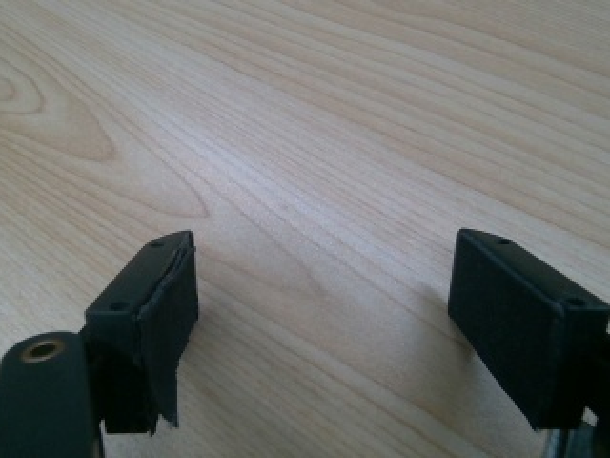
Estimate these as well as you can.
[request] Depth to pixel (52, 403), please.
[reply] 0.050 meters
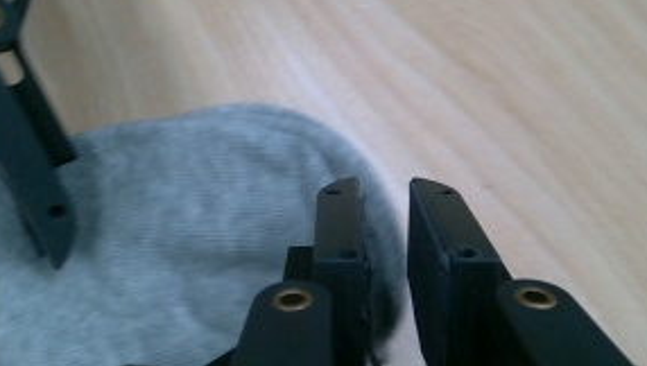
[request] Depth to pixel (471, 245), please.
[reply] 0.073 meters
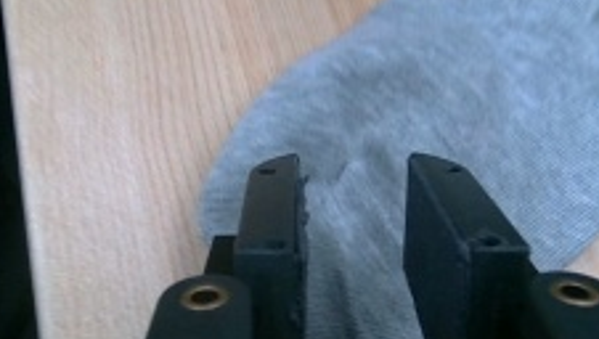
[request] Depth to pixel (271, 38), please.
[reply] 0.151 meters
